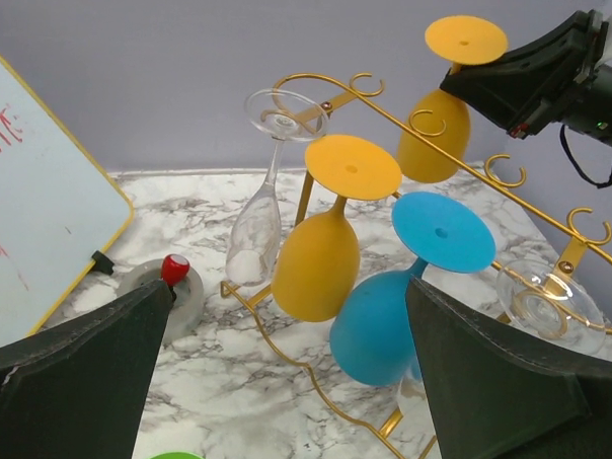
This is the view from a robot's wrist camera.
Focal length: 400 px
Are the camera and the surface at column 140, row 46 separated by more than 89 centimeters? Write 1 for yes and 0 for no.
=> 0
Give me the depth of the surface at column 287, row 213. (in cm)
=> About 72.5 centimeters.
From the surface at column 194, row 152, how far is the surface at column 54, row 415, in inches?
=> That's roughly 27.4 inches.
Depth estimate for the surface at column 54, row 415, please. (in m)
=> 0.080 meters or so.
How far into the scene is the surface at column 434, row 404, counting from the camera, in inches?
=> The camera is 4.7 inches from the surface at column 434, row 404.
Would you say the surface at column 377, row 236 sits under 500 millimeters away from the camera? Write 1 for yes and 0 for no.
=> 0
